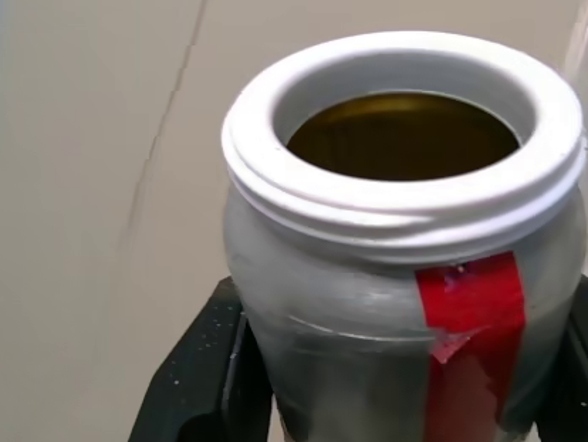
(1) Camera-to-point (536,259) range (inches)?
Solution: The depth is 2.6 in.
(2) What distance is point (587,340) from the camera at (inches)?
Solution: Its depth is about 3.2 in.
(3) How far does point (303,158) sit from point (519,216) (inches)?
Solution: Estimated: 1.5 in.
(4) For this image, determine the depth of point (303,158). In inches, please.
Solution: Roughly 3.5 in.
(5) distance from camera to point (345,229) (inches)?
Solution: I'd estimate 2.5 in.
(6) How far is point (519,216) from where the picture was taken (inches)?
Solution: About 2.5 in from the camera.
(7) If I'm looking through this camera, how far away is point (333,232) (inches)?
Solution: The depth is 2.6 in.
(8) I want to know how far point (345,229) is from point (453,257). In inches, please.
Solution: Close to 0.5 in.
